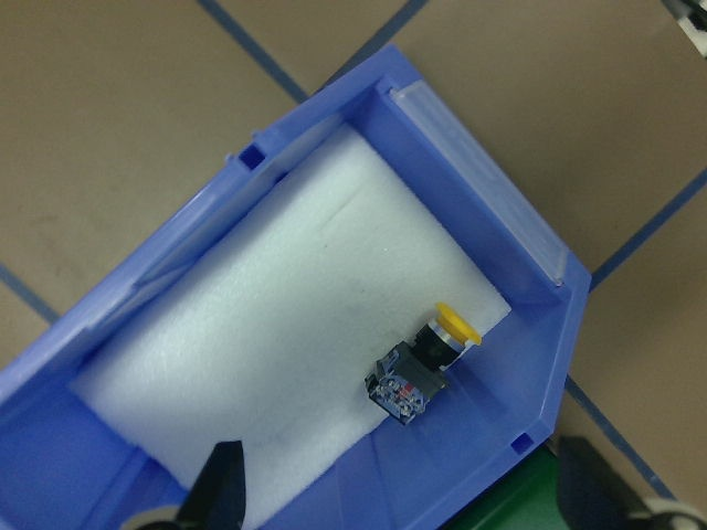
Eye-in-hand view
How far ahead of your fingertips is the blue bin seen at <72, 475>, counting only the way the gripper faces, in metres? 0.122 metres
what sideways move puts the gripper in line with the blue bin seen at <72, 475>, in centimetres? left by 17.4 centimetres
